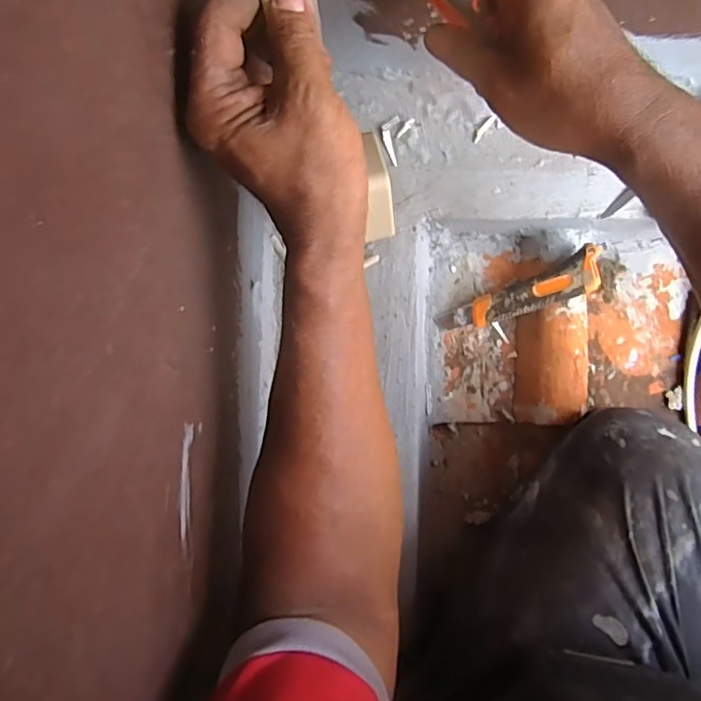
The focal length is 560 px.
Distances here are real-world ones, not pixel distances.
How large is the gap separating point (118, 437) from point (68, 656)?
0.076 m

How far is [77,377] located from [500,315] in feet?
1.354

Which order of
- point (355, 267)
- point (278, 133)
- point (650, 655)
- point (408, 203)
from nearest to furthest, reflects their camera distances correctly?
point (278, 133)
point (355, 267)
point (650, 655)
point (408, 203)

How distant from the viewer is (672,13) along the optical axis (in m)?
0.377

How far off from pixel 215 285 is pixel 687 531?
386 millimetres

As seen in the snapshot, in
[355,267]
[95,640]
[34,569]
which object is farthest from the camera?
[355,267]

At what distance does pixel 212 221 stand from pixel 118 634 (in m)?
0.218

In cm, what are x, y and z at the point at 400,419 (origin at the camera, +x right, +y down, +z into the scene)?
(4.7, 5.8, 50.5)

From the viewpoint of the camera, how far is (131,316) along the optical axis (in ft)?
0.808

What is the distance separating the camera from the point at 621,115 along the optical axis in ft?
0.835

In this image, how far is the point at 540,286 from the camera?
1.694 ft

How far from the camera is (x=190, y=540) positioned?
0.334 metres

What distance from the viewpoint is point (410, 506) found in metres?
0.513

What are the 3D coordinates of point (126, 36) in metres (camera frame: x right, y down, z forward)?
(-0.093, -0.133, 0.228)

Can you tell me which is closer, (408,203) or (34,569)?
(34,569)

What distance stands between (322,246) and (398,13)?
241 millimetres

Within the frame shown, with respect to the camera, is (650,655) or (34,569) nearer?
(34,569)

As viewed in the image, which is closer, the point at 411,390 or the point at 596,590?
the point at 596,590

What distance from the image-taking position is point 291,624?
318mm

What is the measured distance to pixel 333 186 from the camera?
27.7cm

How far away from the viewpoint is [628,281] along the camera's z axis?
55.4 centimetres

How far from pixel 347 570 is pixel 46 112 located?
27.3cm

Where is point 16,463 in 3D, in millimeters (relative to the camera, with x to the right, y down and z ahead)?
(-100, 33, 179)
